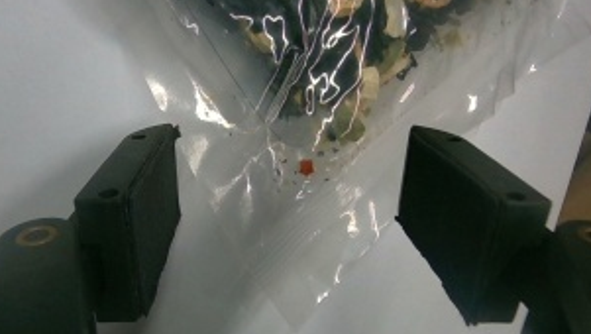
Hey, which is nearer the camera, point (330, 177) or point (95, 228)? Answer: point (95, 228)
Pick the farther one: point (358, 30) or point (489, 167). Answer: point (358, 30)
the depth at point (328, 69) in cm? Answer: 11.1 cm
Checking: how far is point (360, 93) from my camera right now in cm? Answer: 11.6 cm
